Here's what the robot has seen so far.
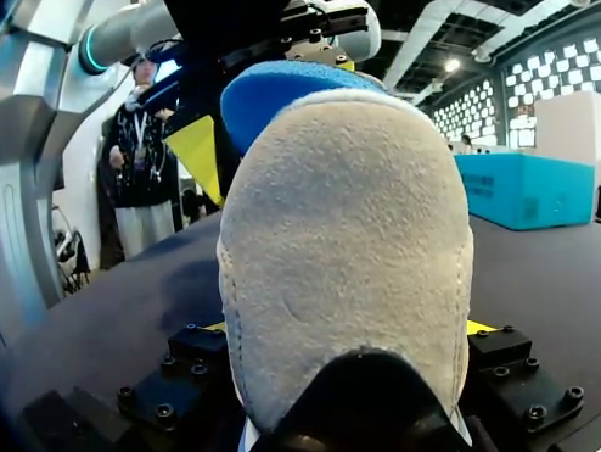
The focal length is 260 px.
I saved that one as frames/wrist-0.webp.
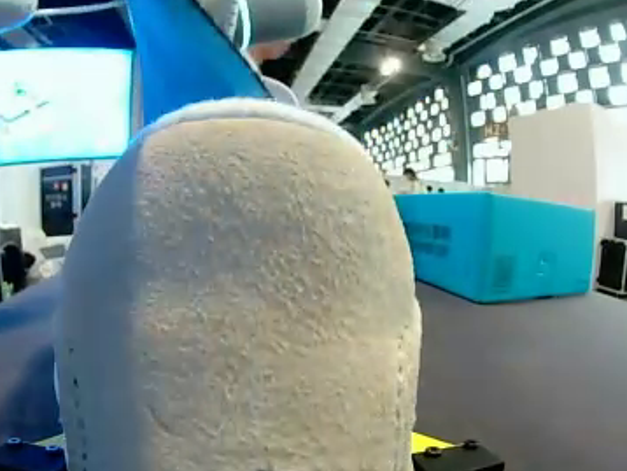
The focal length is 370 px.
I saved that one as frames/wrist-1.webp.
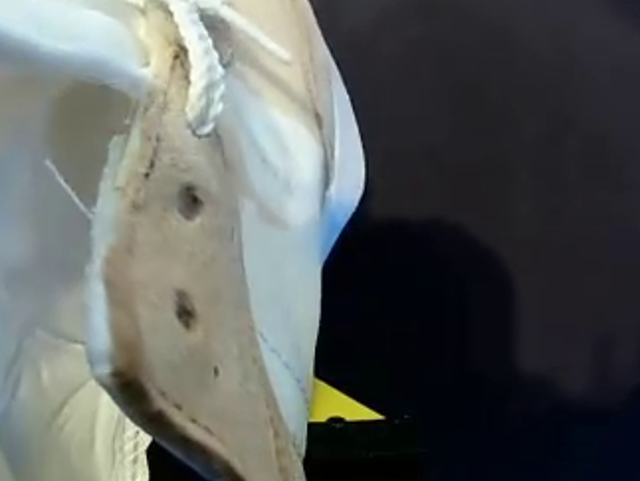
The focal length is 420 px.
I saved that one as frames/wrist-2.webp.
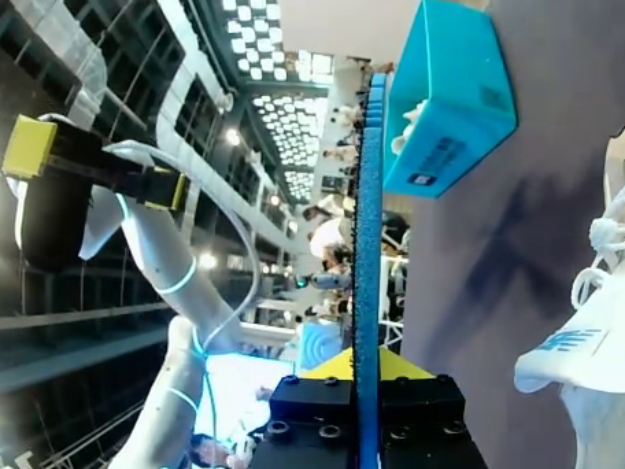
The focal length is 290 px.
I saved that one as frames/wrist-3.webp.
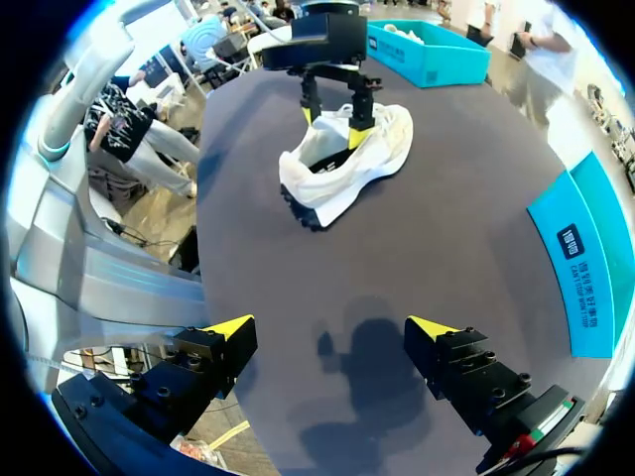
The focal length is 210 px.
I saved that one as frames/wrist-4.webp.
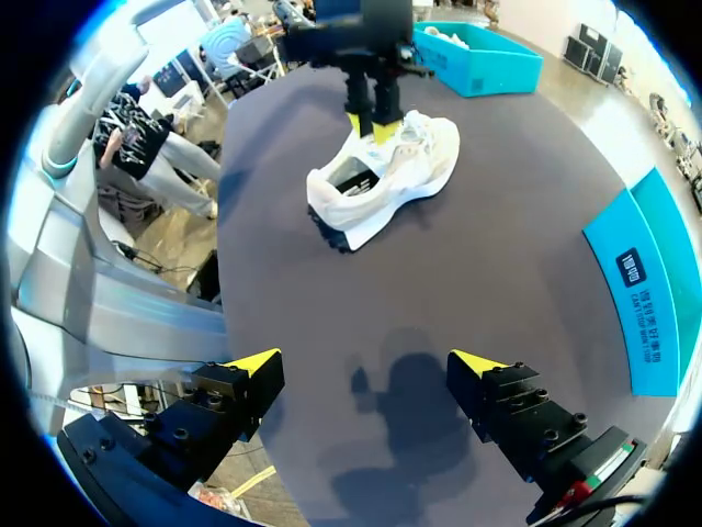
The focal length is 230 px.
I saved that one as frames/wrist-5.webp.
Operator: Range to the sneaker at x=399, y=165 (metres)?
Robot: 0.27 meters, roughly.
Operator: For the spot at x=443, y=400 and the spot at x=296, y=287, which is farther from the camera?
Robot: The spot at x=296, y=287, by depth.
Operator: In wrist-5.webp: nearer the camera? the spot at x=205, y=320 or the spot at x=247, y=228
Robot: The spot at x=247, y=228 is closest.
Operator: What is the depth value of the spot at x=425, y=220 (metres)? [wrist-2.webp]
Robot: 0.15 meters or so.
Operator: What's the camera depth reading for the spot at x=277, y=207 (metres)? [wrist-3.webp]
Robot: That's 8.40 meters.
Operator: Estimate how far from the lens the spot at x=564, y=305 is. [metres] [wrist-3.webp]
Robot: 0.20 meters.
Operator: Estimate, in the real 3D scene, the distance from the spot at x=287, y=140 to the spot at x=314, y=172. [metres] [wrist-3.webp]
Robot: ~1.28 meters
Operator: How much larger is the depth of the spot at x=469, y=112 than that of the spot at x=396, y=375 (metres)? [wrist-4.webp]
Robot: The gap is 0.12 meters.
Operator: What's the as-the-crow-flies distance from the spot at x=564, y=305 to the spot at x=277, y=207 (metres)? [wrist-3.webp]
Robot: I get 8.34 meters.
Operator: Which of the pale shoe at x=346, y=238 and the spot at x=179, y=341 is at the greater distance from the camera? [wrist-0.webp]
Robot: The spot at x=179, y=341, it's more distant.
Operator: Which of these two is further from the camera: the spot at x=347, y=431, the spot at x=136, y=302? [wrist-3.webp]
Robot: the spot at x=136, y=302
